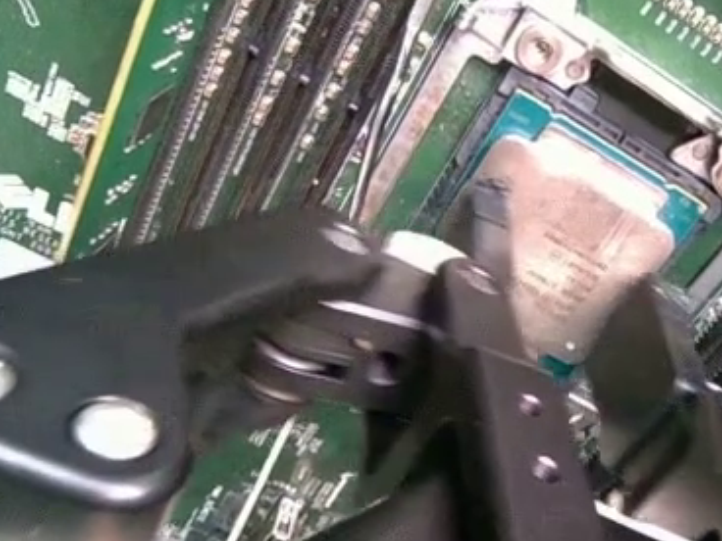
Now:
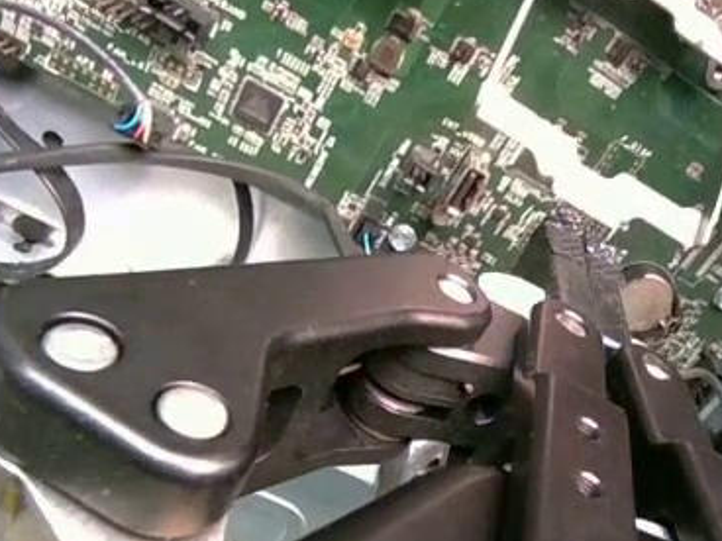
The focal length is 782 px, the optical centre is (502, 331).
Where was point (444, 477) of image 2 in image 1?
on the gripper
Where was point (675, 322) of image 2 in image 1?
out of view
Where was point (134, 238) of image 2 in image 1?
out of view
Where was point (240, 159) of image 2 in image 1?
hidden
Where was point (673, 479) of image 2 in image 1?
on the gripper
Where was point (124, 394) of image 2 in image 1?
on the gripper
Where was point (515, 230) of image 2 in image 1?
out of view
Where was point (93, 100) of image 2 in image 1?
out of view
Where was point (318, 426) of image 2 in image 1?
on the gripper
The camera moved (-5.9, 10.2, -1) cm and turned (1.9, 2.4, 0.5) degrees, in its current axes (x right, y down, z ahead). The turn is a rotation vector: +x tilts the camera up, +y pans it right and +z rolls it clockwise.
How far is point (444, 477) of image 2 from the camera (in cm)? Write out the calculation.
Same point in image 1: it moves with the camera, so can't triangulate
Estimated depth ~ 8.4 cm
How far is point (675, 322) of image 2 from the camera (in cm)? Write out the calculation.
Same point in image 1: out of view, so can't triangulate
Estimated depth ~ 24.3 cm
